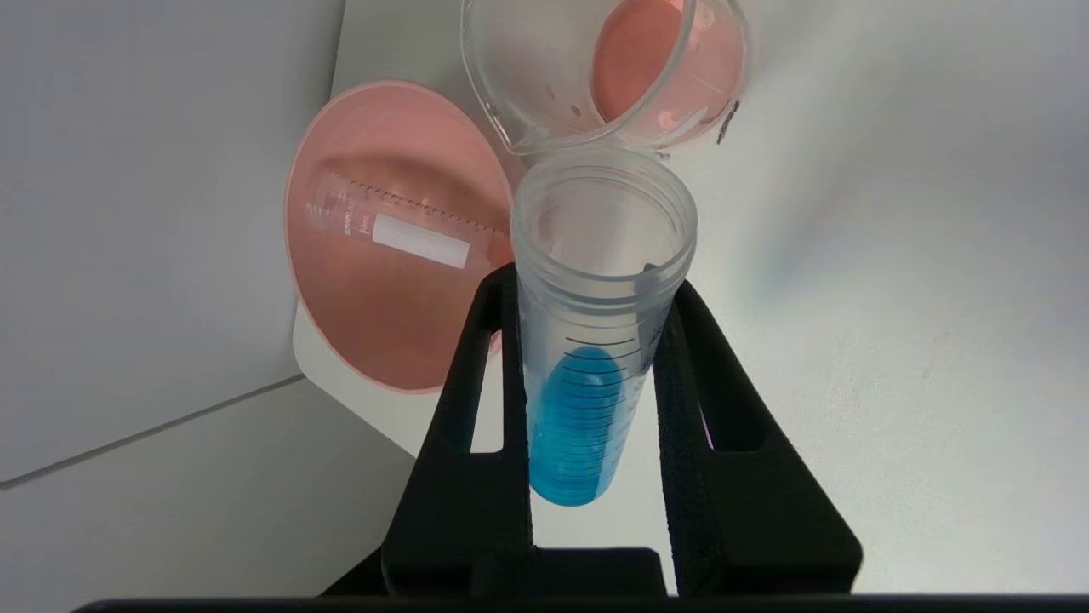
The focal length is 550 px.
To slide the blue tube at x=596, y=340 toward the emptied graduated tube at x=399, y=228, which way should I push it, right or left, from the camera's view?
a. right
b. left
b. left
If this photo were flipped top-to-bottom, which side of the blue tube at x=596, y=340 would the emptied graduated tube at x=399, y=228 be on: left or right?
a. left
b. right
a. left
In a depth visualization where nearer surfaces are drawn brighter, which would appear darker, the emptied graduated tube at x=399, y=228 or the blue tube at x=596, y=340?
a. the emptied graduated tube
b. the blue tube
a. the emptied graduated tube
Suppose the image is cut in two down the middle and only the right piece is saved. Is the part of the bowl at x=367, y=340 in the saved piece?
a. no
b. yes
a. no
